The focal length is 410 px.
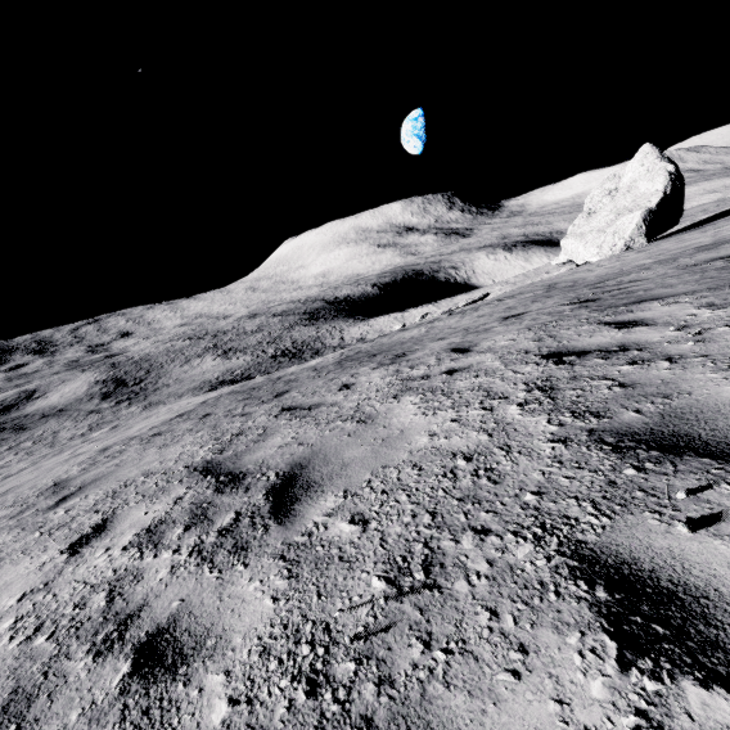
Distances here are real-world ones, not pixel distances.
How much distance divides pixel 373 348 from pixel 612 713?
14328 millimetres

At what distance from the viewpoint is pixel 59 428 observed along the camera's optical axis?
48.2 meters

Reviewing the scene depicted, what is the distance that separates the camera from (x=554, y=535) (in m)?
1.76

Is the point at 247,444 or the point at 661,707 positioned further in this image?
the point at 247,444

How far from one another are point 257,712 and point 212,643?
1.67ft

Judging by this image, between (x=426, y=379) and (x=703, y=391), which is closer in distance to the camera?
(x=703, y=391)

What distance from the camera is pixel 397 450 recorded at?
10.6ft

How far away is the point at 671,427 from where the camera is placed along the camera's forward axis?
230 cm

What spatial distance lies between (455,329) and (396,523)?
11.2 metres

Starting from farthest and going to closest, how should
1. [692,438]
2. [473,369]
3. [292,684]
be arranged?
[473,369] > [692,438] > [292,684]

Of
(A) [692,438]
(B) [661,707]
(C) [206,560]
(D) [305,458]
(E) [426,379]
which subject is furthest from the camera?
(E) [426,379]

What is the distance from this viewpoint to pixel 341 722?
1249 millimetres

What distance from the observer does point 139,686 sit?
5.49 feet

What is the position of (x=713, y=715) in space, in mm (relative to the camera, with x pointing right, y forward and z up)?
(884, 981, -889)

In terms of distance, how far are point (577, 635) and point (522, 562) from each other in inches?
15.2

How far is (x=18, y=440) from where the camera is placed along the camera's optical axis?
47.6 metres

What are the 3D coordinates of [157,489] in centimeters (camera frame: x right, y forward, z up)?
(-218, 435, -132)

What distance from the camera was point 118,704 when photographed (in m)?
1.61

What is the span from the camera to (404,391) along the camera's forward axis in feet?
16.8

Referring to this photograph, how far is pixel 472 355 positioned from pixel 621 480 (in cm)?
376

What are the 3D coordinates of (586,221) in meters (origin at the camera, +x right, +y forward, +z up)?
(14.29, 26.43, 9.14)

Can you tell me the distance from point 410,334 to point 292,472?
1312 cm

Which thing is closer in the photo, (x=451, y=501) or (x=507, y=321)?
(x=451, y=501)
